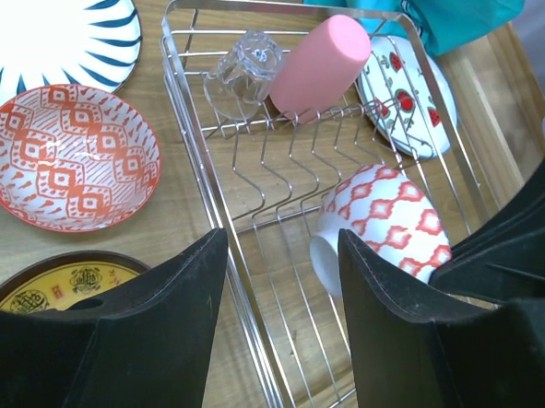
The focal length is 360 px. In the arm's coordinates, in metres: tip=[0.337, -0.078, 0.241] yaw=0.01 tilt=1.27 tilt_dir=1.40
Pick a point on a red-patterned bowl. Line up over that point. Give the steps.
Red-patterned bowl: pixel (80, 152)
Going straight down, the gripper lands at: (170, 283)
Gap right in the picture ≈ -0.092 m
Gap up in the picture ≈ 0.106 m
Picture right, in the arm's axes = (cos(yaw), sin(yaw)) = (cos(0.01), sin(0.01)) = (1.000, 0.010)
Picture up, in the arm's axes = (-sin(yaw), cos(yaw)) = (-0.010, 1.000)
Move = gap right × picture right + gap up × picture up = -0.092 × (1.000, 0.010) + 0.106 × (-0.010, 1.000) = (-0.093, 0.105) m
Goal = tip + move = (0.337, -0.078) + (-0.093, 0.105) = (0.244, 0.027) m
Length of the move = √((-0.093)² + 0.105²) = 0.140 m
Lined up already (within 0.02 m)? 0.140 ≥ 0.02, so no
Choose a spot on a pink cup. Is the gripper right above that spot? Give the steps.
Pink cup: pixel (320, 69)
Going straight down, the gripper lands at: (170, 283)
Gap right in the picture ≈ 0.103 m
Gap up in the picture ≈ 0.207 m
Picture right, in the arm's axes = (cos(yaw), sin(yaw)) = (cos(0.01), sin(0.01)) = (1.000, 0.010)
Picture up, in the arm's axes = (-sin(yaw), cos(yaw)) = (-0.010, 1.000)
Move = gap right × picture right + gap up × picture up = 0.103 × (1.000, 0.010) + 0.207 × (-0.010, 1.000) = (0.101, 0.208) m
Goal = tip + move = (0.337, -0.078) + (0.101, 0.208) = (0.438, 0.130) m
Length of the move = √(0.101² + 0.208²) = 0.231 m
Lined up (within 0.02 m)? 0.231 ≥ 0.02, so no
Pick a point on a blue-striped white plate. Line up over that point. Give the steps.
Blue-striped white plate: pixel (68, 17)
Going straight down, the gripper lands at: (170, 283)
Gap right in the picture ≈ -0.127 m
Gap up in the picture ≈ 0.242 m
Picture right, in the arm's axes = (cos(yaw), sin(yaw)) = (cos(0.01), sin(0.01)) = (1.000, 0.010)
Picture up, in the arm's axes = (-sin(yaw), cos(yaw)) = (-0.010, 1.000)
Move = gap right × picture right + gap up × picture up = -0.127 × (1.000, 0.010) + 0.242 × (-0.010, 1.000) = (-0.129, 0.241) m
Goal = tip + move = (0.337, -0.078) + (-0.129, 0.241) = (0.208, 0.163) m
Length of the move = √((-0.129)² + 0.241²) = 0.273 m
Lined up already (within 0.02 m)? 0.273 ≥ 0.02, so no
